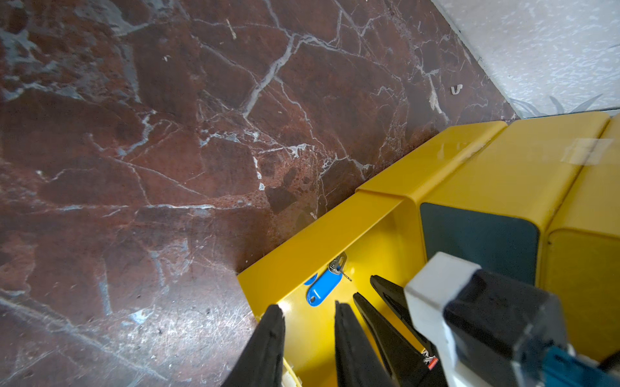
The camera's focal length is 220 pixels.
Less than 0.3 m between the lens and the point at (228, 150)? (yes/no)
Yes
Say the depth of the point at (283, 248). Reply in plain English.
The depth is 0.191 m.
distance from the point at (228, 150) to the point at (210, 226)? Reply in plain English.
They're about 0.057 m apart.
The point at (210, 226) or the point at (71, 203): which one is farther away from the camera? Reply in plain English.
The point at (210, 226) is further.
